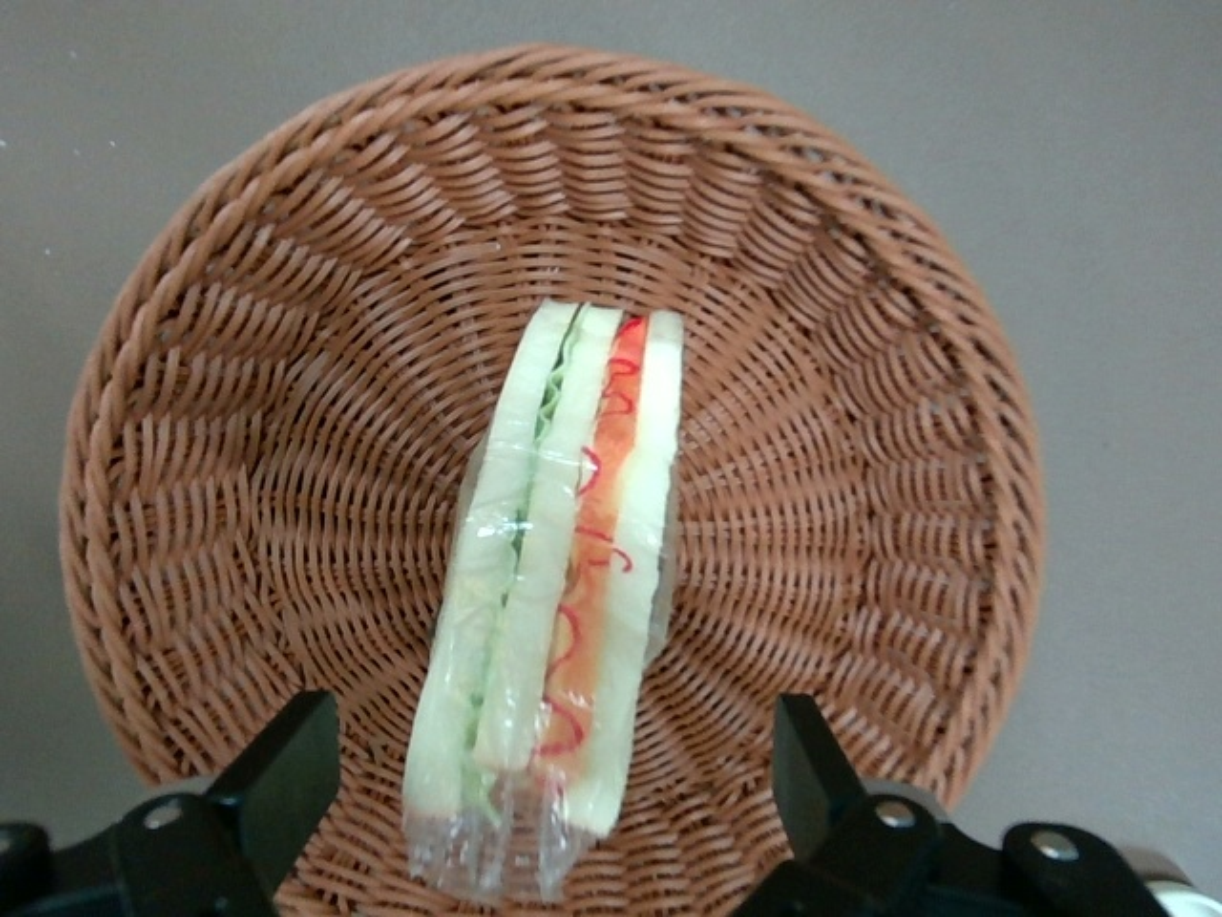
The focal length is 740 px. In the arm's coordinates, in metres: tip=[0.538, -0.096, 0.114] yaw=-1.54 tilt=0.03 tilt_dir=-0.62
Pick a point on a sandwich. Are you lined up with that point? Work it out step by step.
Sandwich: pixel (564, 575)
Spot straight below the gripper: (561, 705)
Offset right in the image ≈ 0.001 m
Offset up in the image ≈ 0.025 m
Image right, in the arm's axes = (cos(yaw), sin(yaw)) = (cos(-1.54), sin(-1.54)) = (0.031, -1.000)
Image up, in the arm's axes = (-sin(yaw), cos(yaw)) = (1.000, 0.031)
Move = offset right × image right + offset up × image up = 0.001 × (0.031, -1.000) + 0.025 × (1.000, 0.031) = (0.025, 0.000) m
New position = tip + move = (0.538, -0.096) + (0.025, 0.000) = (0.563, -0.096) m
Distance to move = √(0.025² + 0.000²) = 0.025 m
Lined up (within 0.02 m)? 0.025 ≥ 0.02, so no
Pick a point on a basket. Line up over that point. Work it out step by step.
Basket: pixel (251, 383)
Spot straight below the gripper: (561, 705)
Offset right in the image ≈ -0.106 m
Offset up in the image ≈ 0.070 m
Image right, in the arm's axes = (cos(yaw), sin(yaw)) = (cos(-1.54), sin(-1.54)) = (0.031, -1.000)
Image up, in the arm's axes = (-sin(yaw), cos(yaw)) = (1.000, 0.031)
Move = offset right × image right + offset up × image up = -0.106 × (0.031, -1.000) + 0.070 × (1.000, 0.031) = (0.067, 0.108) m
New position = tip + move = (0.538, -0.096) + (0.067, 0.108) = (0.605, 0.012) m
Distance to move = √(0.067² + 0.108²) = 0.127 m
Lined up before moving (within 0.02 m)? 0.127 ≥ 0.02, so no
